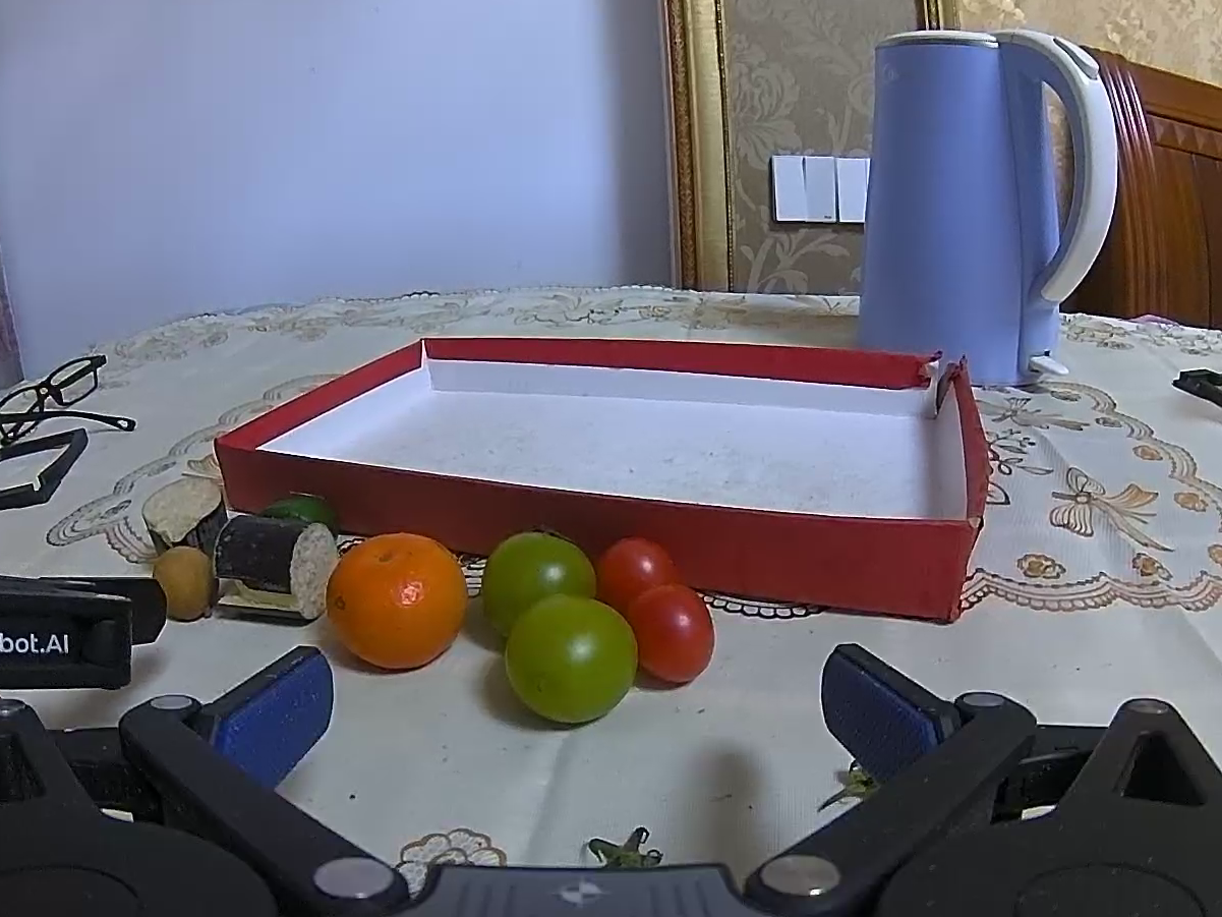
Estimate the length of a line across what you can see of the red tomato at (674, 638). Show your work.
True span ≈ 2.7 cm
Endpoints: (659, 586), (687, 681)
Apparent span = sqrt((687 - 659)^2 + (681 - 586)^2) = 99 px
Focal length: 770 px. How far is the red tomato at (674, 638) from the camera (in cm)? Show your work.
Depth = focal length * true span / apparent span = 770 * 2.7 / 99 = 21.0 cm
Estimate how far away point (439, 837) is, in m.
0.160
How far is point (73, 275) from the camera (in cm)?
111.4
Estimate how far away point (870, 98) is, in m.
0.889
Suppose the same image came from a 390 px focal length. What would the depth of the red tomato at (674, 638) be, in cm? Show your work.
Depth = focal length * true span / apparent span = 390 * 2.7 / 99 = 10.6 cm
